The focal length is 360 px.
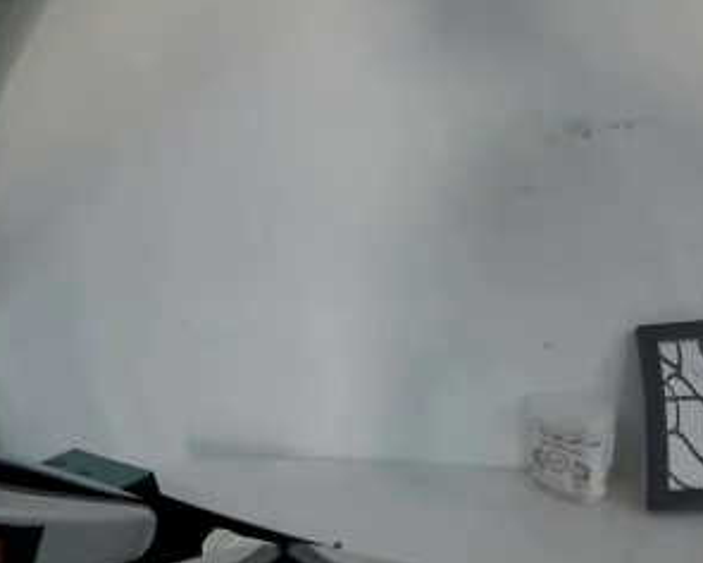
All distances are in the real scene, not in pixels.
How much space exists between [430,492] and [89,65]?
101.5 cm

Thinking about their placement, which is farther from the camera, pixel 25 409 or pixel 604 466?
pixel 25 409

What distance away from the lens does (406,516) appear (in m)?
0.283

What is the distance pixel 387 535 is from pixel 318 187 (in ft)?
1.215

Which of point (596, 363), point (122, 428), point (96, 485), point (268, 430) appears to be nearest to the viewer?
point (96, 485)

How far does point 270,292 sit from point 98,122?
0.567 metres

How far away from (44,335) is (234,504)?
95.1 centimetres

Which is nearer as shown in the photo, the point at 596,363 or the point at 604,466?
the point at 604,466

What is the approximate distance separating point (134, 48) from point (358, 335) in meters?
0.670

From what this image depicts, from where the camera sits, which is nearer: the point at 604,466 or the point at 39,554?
the point at 39,554

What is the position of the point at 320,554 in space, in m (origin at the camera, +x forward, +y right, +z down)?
(0.083, -0.006, 0.076)

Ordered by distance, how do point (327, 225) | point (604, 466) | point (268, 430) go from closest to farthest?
point (604, 466) → point (327, 225) → point (268, 430)

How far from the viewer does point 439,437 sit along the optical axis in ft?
1.222

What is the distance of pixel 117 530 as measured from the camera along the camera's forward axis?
0.104 metres

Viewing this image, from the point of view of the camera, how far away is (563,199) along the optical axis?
1.060 ft

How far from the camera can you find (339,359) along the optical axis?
423mm

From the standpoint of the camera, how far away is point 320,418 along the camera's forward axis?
43.7 cm

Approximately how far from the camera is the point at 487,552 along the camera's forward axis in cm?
22.2

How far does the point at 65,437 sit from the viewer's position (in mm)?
847

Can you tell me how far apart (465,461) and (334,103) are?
42.4 cm

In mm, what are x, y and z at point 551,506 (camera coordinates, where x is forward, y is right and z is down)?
(260, 182, 182)

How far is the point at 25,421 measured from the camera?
3.478 feet

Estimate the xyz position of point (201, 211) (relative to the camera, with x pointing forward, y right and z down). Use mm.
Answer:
(510, -217, -111)
